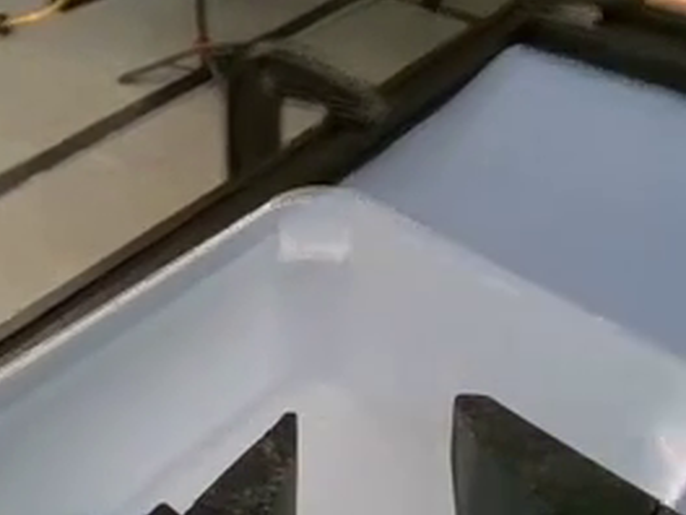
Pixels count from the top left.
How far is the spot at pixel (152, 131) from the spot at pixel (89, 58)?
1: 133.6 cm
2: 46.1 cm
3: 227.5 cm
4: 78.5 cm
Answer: 2
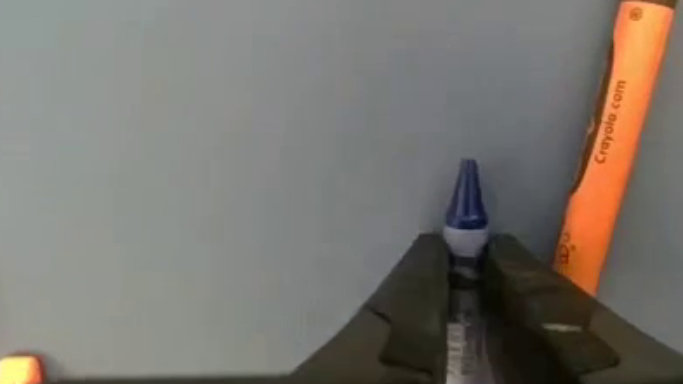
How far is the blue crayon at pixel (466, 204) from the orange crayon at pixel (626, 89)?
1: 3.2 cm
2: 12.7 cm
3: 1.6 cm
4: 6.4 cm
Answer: 1
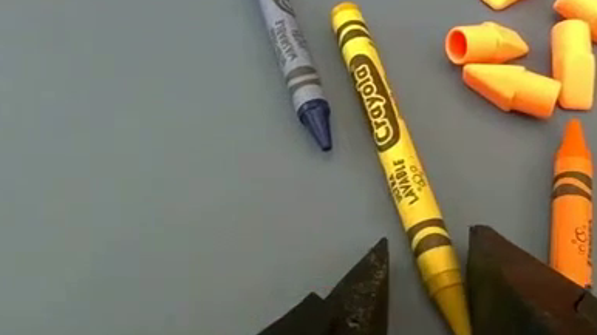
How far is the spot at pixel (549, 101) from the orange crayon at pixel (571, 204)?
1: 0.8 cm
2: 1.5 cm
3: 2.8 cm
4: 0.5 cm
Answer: 3
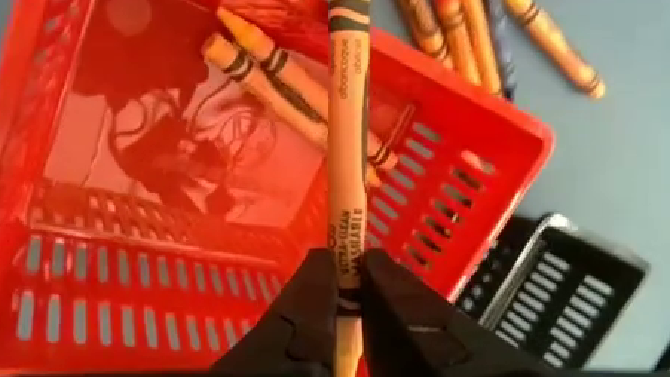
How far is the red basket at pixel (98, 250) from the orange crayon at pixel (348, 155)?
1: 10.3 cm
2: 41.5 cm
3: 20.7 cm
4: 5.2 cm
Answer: 1
